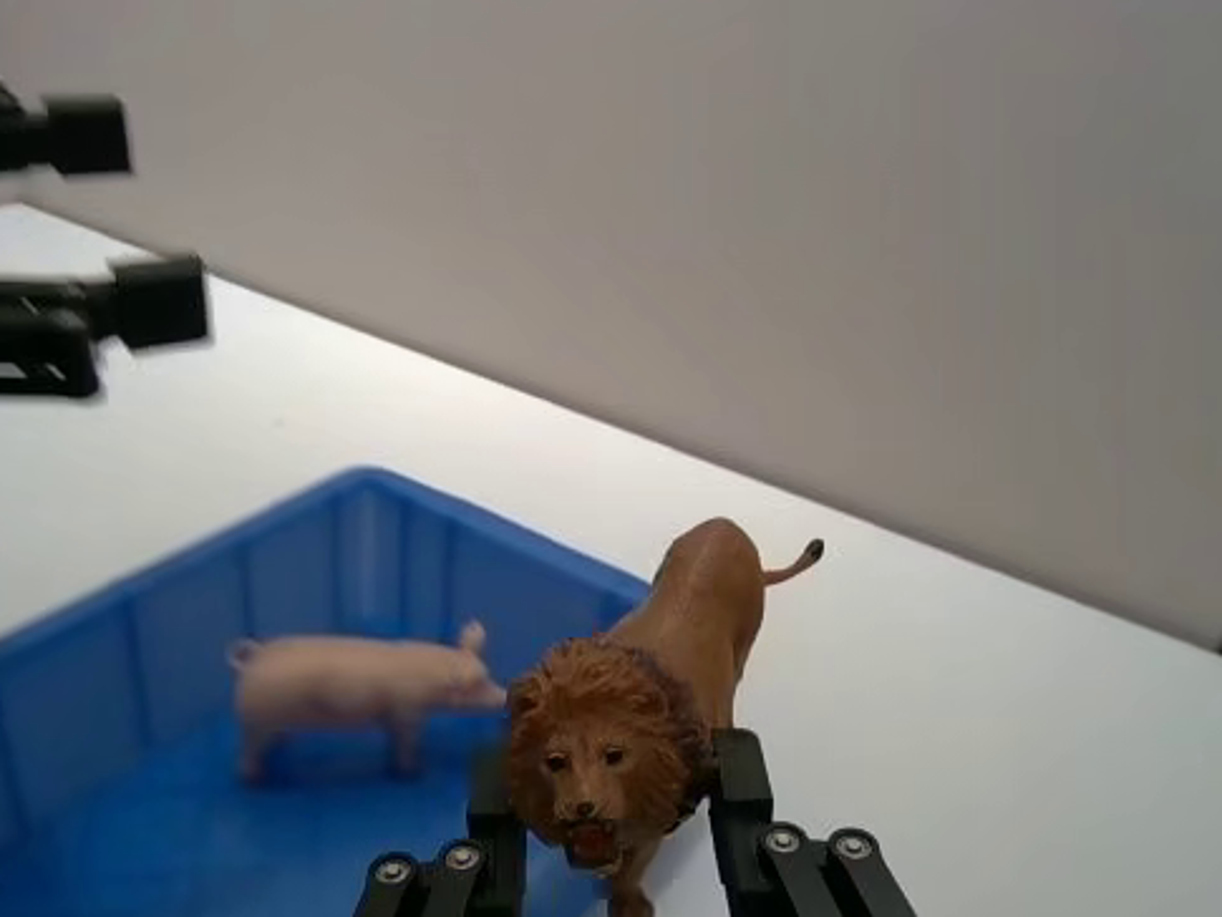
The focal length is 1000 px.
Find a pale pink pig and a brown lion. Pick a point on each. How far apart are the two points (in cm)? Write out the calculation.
Pale pink pig: at (359, 689), depth ≈ 33.3 cm
Brown lion: at (643, 694), depth ≈ 15.9 cm
Difference in the image plane ≈ 9.1 cm
Depth difference = 33.3 − 15.9 = 17.4 cm
Total distance = √(difference in the image plane² + depth difference²) = √(9.1² + 17.4²) = 19.6 cm
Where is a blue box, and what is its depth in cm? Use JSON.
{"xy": [117, 668], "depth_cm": 32.1}
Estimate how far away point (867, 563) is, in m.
0.51
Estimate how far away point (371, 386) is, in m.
0.62
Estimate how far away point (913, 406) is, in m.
0.52
